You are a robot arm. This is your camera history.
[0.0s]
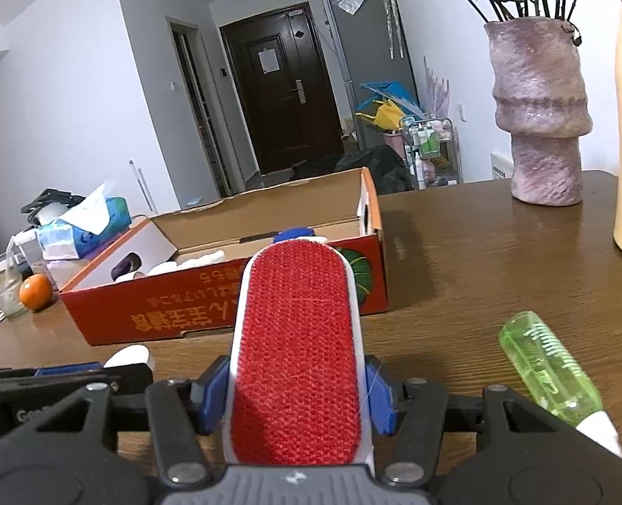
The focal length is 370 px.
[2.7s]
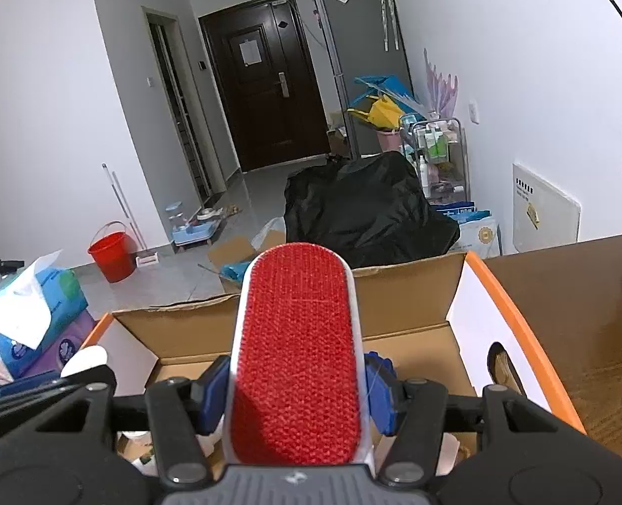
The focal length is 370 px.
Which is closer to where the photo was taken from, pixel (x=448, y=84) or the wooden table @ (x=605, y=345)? the wooden table @ (x=605, y=345)
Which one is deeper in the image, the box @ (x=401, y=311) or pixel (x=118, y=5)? pixel (x=118, y=5)
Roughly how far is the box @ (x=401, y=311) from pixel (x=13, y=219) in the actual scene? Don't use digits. three hundred fifty-two centimetres
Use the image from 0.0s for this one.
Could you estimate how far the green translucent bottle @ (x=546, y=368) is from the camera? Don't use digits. seventeen centimetres
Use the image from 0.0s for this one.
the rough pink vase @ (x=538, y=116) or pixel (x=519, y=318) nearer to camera pixel (x=519, y=318)
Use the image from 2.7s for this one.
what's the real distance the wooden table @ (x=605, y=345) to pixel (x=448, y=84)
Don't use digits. one hundred seventy-six centimetres
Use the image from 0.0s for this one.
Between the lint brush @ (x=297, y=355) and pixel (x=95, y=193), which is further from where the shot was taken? pixel (x=95, y=193)
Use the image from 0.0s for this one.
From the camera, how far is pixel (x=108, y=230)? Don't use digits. fifty-one centimetres
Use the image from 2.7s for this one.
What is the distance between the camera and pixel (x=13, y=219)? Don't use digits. two hundred fifty-one centimetres
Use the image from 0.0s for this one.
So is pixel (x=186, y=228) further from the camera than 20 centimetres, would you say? yes
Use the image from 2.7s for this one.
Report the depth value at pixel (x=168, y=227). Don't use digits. two hundred sixty-five centimetres
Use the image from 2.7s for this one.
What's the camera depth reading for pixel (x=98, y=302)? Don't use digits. two hundred twenty-four centimetres
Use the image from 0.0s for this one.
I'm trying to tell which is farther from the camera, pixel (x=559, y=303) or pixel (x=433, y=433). pixel (x=559, y=303)
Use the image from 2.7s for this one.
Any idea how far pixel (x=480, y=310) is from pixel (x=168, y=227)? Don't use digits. two hundred seventy centimetres
